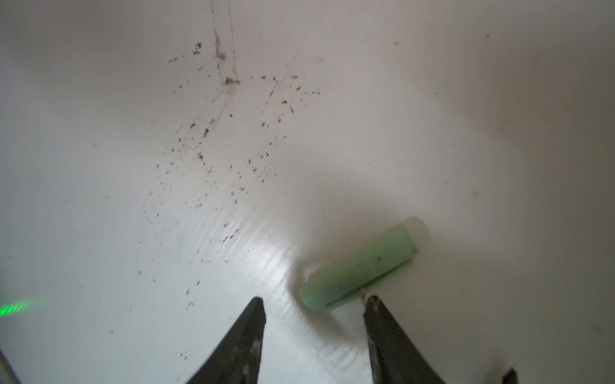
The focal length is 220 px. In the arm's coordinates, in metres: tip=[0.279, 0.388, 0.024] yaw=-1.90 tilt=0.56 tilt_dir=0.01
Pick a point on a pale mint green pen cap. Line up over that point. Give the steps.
Pale mint green pen cap: at (361, 269)
Where the gripper would land: (318, 297)
Error right in the image ~ 0.021 m
Error up in the image ~ 0.015 m
Image right, in the arm's axes = (cos(yaw), sin(yaw)) = (cos(-1.90), sin(-1.90)) = (-0.323, -0.946)
Image up, in the arm's axes = (-sin(yaw), cos(yaw)) = (0.946, -0.323)
Move = error right * image right + error up * image up = 0.021 * (-0.323, -0.946) + 0.015 * (0.946, -0.323) = (0.007, -0.025) m
Target = tip + move = (0.279, 0.388) + (0.007, -0.025) = (0.286, 0.363) m
Length of the move = sqrt(0.007**2 + (-0.025)**2) = 0.026 m
Lined up before moving (within 0.02 m)? 0.026 >= 0.02, so no
